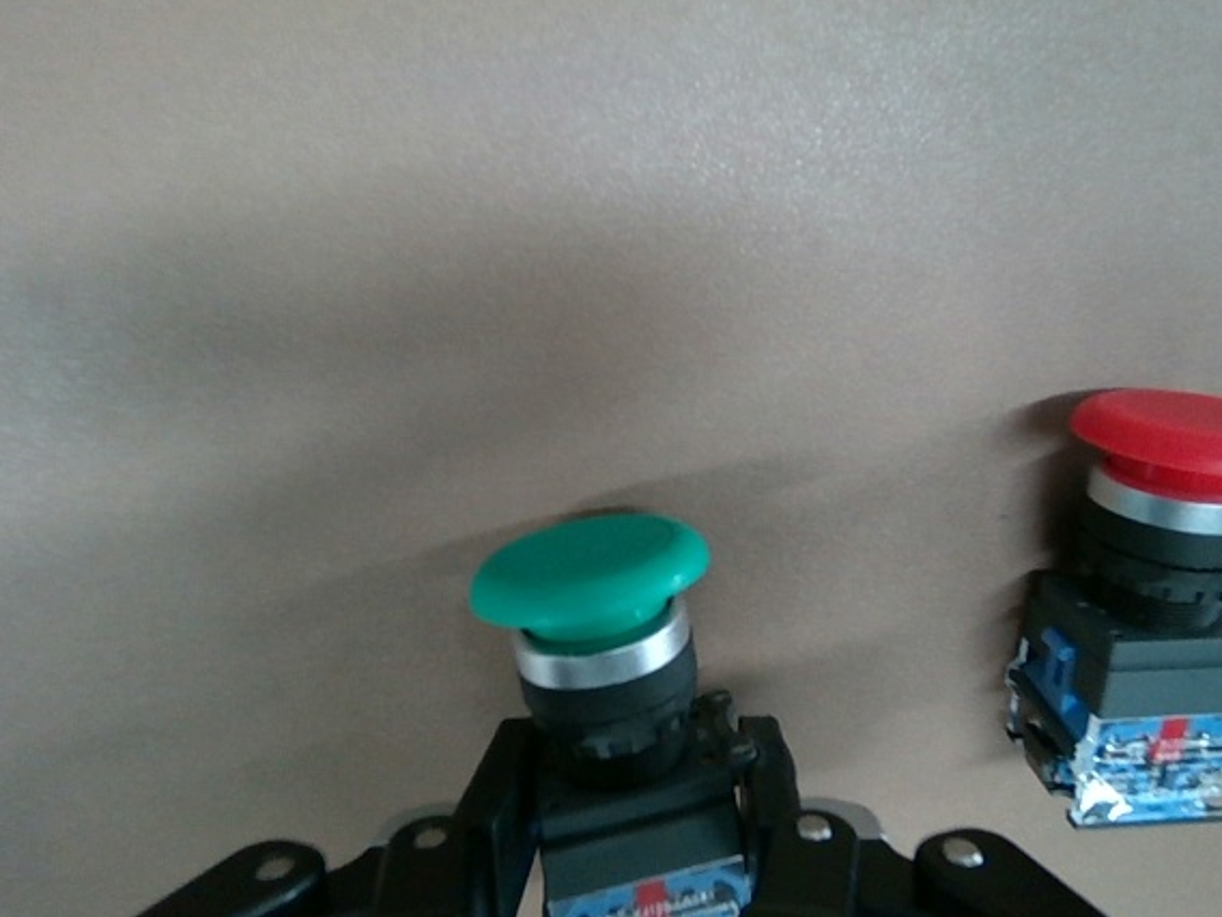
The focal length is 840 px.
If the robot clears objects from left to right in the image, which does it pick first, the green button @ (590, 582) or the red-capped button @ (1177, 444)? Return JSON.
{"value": "the green button"}
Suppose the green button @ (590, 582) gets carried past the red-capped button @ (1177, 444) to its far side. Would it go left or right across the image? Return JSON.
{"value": "right"}
